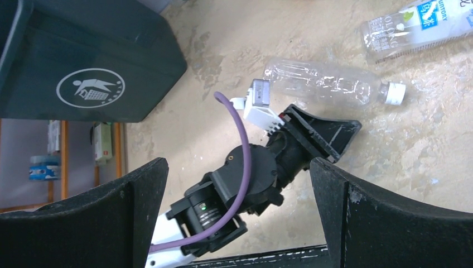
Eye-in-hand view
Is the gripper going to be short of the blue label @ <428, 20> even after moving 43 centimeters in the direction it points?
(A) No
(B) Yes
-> A
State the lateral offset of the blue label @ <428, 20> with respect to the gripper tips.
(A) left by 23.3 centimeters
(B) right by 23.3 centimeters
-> B
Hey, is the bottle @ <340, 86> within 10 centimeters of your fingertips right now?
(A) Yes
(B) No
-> B
